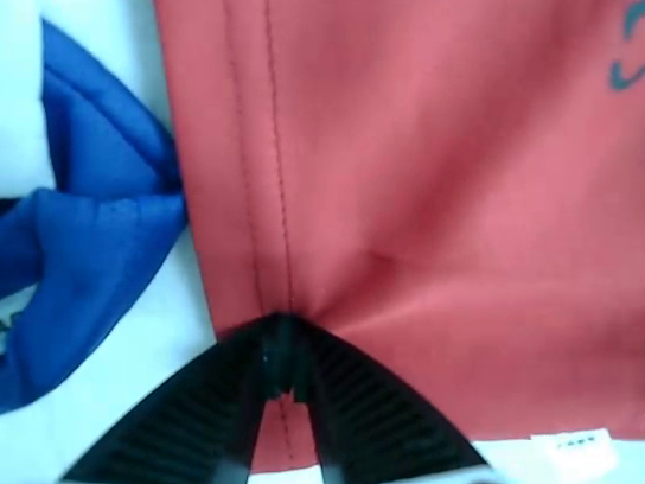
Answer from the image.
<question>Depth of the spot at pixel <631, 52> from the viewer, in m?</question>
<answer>about 0.10 meters</answer>
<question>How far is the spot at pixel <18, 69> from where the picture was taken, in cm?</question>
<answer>about 9 centimeters</answer>
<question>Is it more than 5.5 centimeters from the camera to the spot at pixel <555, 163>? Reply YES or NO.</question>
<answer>YES</answer>
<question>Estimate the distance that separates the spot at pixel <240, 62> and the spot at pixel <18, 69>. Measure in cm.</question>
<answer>about 4 centimeters</answer>
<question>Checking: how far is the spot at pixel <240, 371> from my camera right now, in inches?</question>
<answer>about 4 inches</answer>
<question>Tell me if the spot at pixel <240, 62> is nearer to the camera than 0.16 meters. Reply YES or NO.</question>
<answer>YES</answer>
